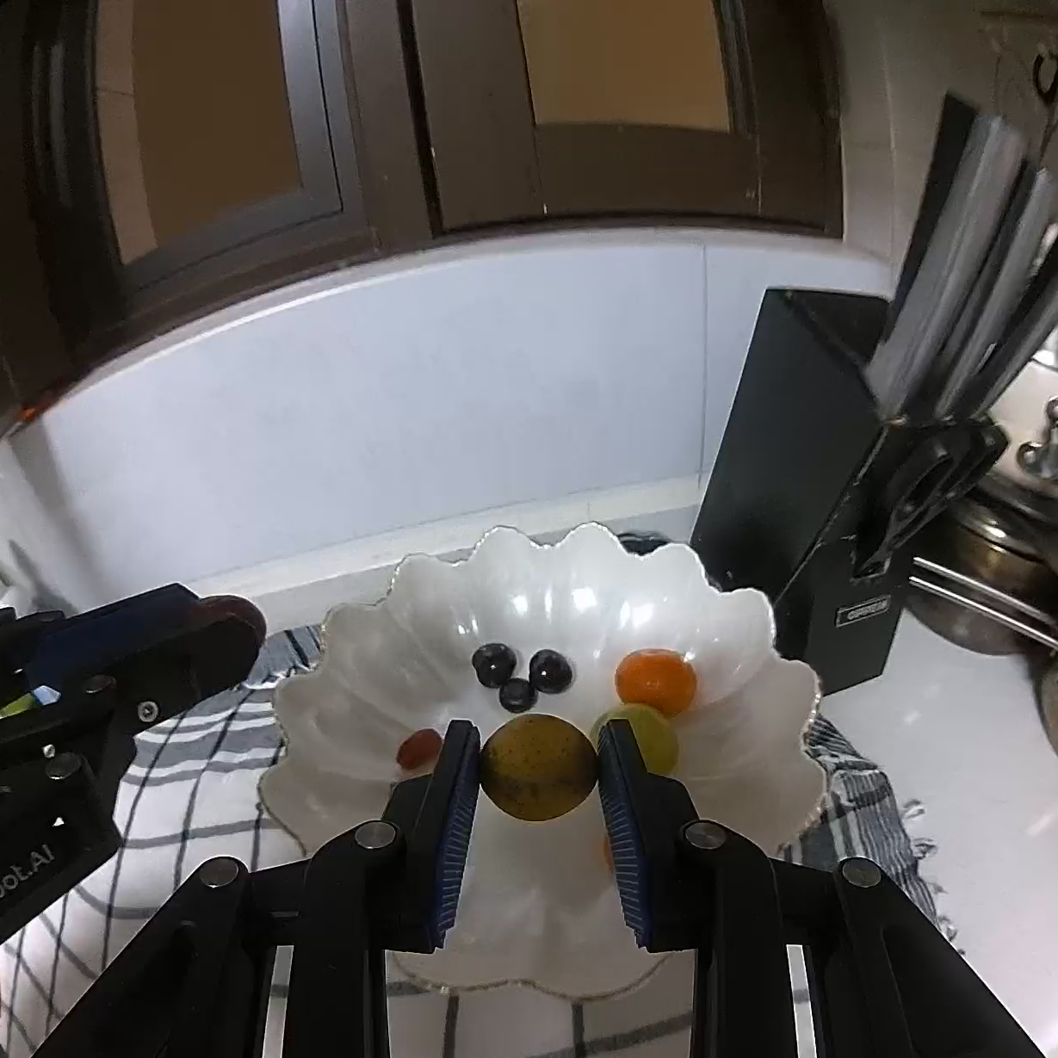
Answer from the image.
1. I'm curious how wide the round yellow-brown fruit at [537, 767] is.
Options: 4.5 centimeters | 2.5 centimeters | 1.4 centimeters | 8.0 centimeters
2.5 centimeters
2. Which is the more distant of the black knife block and the white scalloped bowl?
Options: the black knife block | the white scalloped bowl
the black knife block
3. For the green fruit at [657, 739] and the round yellow-brown fruit at [537, 767], whose distance to the camera is larger?
Options: the green fruit | the round yellow-brown fruit
the green fruit
